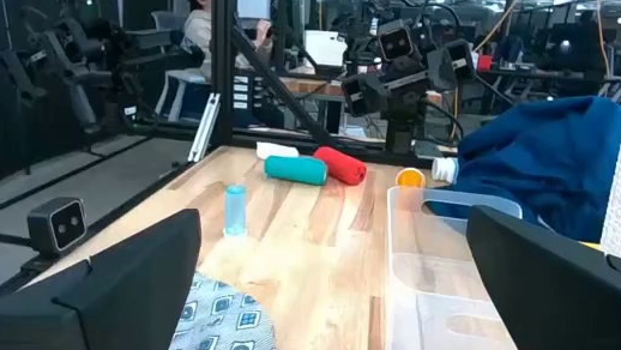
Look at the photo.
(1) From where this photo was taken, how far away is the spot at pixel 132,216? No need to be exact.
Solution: About 507 mm
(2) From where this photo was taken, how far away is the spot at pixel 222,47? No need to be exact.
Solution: About 748 mm
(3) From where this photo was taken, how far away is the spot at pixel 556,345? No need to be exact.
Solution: About 76 mm
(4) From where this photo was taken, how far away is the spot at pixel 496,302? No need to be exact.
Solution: About 95 mm
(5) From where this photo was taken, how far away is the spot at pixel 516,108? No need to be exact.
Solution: About 595 mm
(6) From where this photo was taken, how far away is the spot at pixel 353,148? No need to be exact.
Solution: About 782 mm
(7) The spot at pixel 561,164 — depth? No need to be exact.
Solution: About 504 mm
